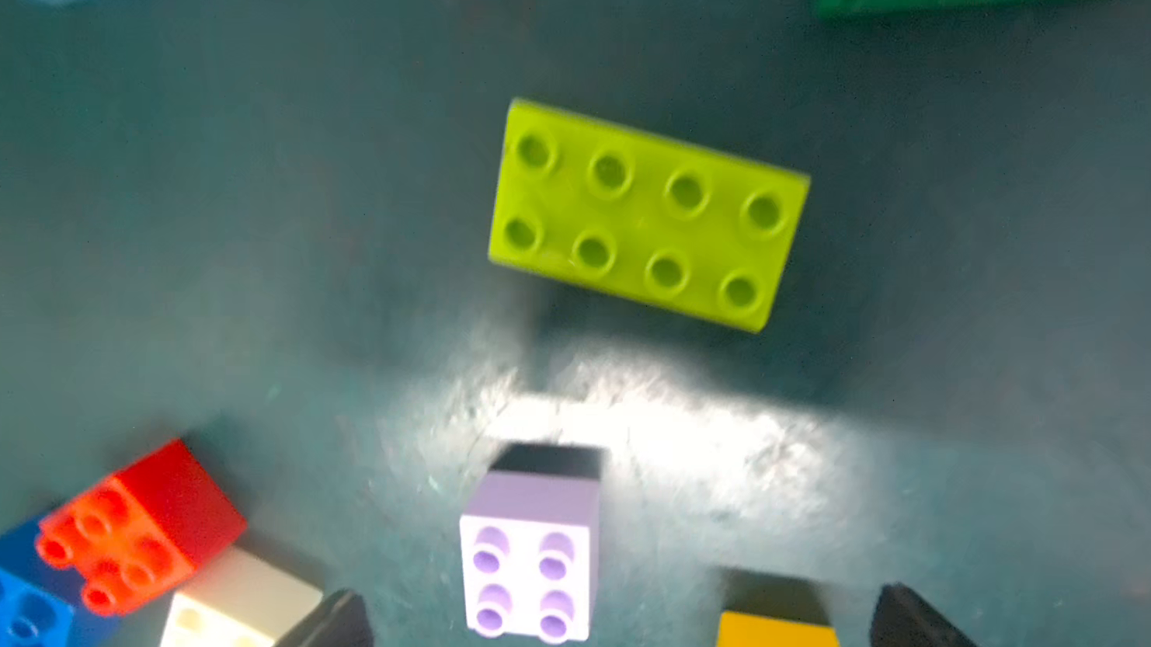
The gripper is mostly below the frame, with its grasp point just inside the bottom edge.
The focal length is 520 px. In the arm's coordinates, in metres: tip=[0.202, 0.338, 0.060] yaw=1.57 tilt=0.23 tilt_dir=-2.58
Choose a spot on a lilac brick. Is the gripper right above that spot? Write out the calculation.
Lilac brick: at (530, 554)
Going straight down, the gripper lands at: (633, 476)
Offset right in the picture: about -0.024 m
Offset up in the picture: about -0.011 m
Picture right, in the arm's axes = (cos(yaw), sin(yaw)) = (cos(1.57), sin(1.57)) = (0.001, 1.000)
Picture up, in the arm's axes = (-sin(yaw), cos(yaw)) = (-1.000, 0.001)
Move = offset right * picture right + offset up * picture up = -0.024 * (0.001, 1.000) + (-0.011) * (-1.000, 0.001) = (0.011, -0.024) m
Goal = tip + move = (0.202, 0.338) + (0.011, -0.024) = (0.213, 0.314) m
Length of the move = sqrt(0.011^2 + (-0.024)^2) = 0.026 m
Lined up (within 0.02 m)? 0.026 >= 0.02, so no
